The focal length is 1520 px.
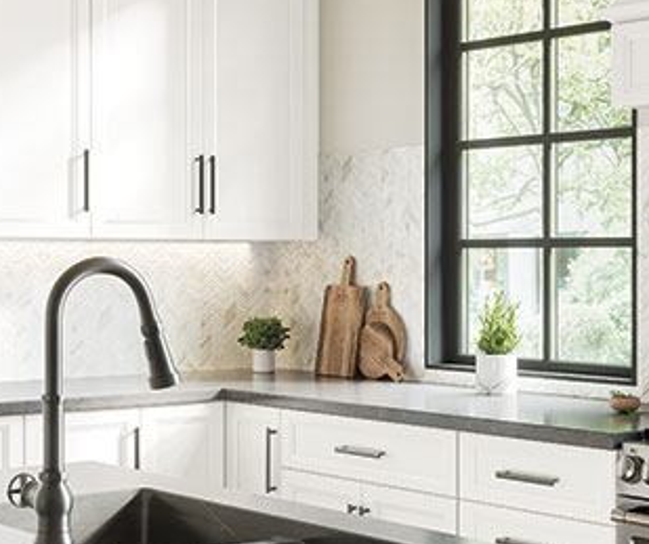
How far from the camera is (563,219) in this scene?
15.6 ft

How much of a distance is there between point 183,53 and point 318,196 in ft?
2.49

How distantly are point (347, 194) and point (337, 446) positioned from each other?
124 cm

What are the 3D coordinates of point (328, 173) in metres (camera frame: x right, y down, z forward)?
(0.02, -0.36, 5.55)

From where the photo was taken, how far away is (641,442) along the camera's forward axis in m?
3.64

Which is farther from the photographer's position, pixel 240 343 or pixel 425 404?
pixel 240 343

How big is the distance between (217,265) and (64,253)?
25.5 inches

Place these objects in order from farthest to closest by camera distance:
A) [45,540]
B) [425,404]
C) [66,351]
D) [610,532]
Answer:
[66,351]
[425,404]
[610,532]
[45,540]

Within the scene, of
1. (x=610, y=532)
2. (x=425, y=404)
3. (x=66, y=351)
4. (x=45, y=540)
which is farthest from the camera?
(x=66, y=351)

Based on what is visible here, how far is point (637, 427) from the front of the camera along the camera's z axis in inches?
148

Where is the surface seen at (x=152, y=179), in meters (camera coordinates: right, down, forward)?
(-0.58, -0.31, 5.10)

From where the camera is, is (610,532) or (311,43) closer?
(610,532)

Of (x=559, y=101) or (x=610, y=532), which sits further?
(x=559, y=101)

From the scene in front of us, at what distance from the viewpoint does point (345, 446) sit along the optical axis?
448 centimetres

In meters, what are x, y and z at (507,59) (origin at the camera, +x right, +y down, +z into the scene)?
(0.60, -0.70, 4.96)

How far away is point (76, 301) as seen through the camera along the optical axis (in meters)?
5.32

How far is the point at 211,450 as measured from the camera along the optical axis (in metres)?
4.91

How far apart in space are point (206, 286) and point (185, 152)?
25.8 inches

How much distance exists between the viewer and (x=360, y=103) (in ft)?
17.7

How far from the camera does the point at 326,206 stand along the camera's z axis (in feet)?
18.2

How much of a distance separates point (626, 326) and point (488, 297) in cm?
59

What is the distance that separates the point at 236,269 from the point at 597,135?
5.46 feet

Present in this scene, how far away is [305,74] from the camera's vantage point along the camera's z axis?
5505mm
